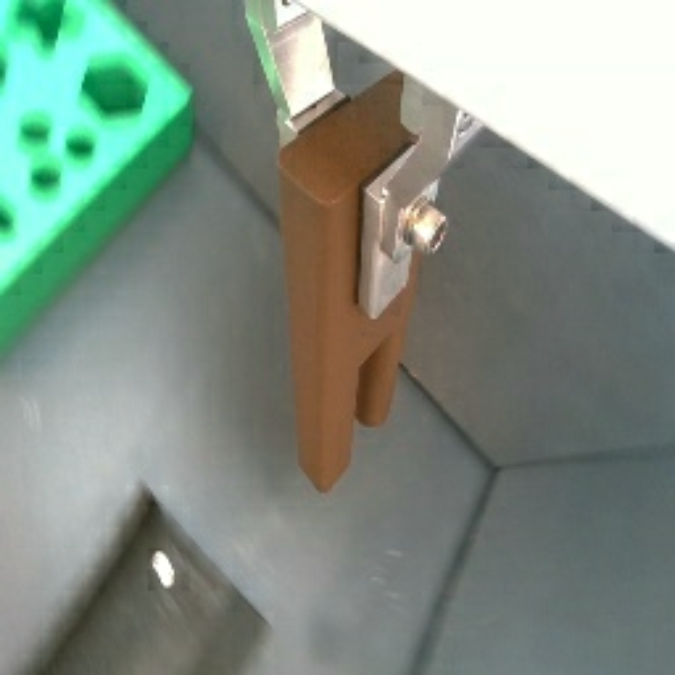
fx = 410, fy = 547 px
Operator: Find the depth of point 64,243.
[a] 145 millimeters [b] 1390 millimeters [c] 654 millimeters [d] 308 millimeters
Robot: d
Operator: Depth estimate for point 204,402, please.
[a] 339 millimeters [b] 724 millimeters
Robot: a
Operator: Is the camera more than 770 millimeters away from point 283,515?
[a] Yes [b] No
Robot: b
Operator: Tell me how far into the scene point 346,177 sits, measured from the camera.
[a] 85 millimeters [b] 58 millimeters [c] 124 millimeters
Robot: c
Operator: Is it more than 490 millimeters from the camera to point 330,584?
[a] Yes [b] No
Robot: b
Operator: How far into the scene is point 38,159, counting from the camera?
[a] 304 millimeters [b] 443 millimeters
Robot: a
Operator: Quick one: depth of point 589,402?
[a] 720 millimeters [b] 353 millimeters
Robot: b
